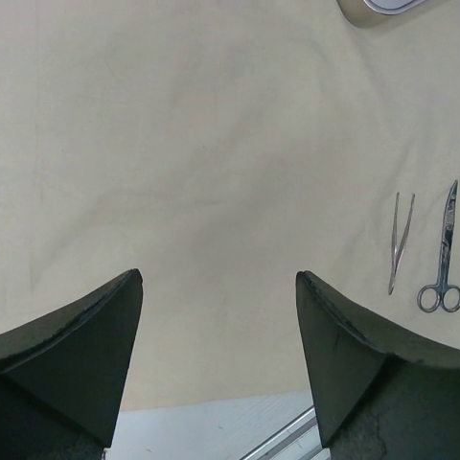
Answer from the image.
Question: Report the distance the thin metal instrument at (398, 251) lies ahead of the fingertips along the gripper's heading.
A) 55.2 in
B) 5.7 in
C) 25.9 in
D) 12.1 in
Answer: B

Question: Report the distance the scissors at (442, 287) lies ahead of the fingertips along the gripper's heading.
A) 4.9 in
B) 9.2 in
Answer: A

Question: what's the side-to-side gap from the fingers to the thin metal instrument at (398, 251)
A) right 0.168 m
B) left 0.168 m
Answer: A

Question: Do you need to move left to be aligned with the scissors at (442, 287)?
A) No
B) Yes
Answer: A

